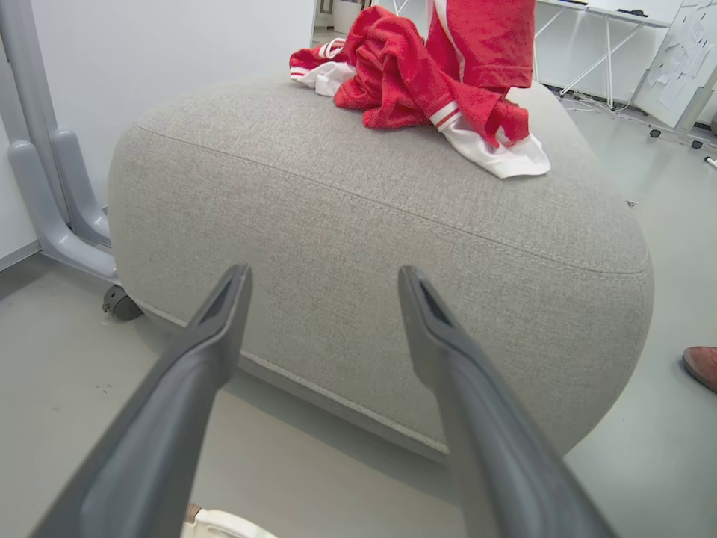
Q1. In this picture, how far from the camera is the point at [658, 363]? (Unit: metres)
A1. Approx. 0.703 metres.

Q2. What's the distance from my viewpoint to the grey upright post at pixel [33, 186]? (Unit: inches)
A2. Approx. 18.4 inches.

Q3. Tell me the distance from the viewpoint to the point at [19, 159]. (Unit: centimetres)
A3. Approx. 43.8 centimetres.

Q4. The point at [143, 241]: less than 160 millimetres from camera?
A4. No.

